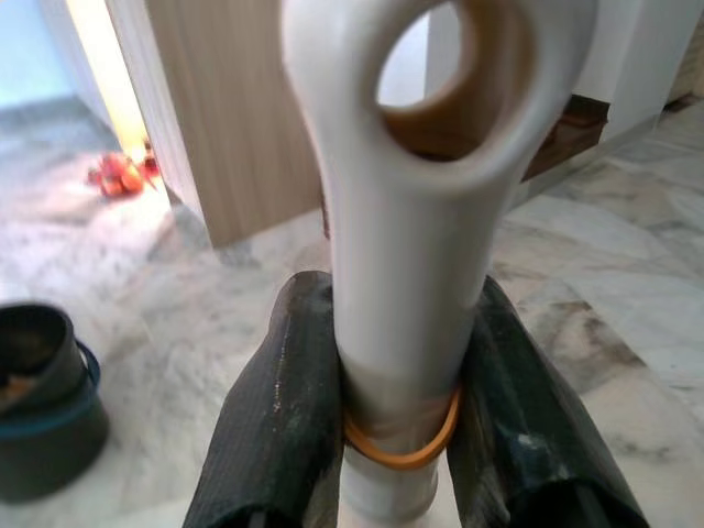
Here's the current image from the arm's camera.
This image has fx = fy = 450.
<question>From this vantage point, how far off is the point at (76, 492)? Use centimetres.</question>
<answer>approximately 84.4 centimetres</answer>
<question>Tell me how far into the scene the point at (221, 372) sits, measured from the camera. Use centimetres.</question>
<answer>approximately 102.0 centimetres</answer>
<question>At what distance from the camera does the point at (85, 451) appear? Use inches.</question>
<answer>approximately 33.1 inches</answer>
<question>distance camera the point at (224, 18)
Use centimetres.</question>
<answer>approximately 107.3 centimetres</answer>
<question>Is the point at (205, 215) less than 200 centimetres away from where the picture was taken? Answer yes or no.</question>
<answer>yes</answer>
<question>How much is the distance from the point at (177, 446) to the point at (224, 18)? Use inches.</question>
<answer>approximately 38.4 inches</answer>
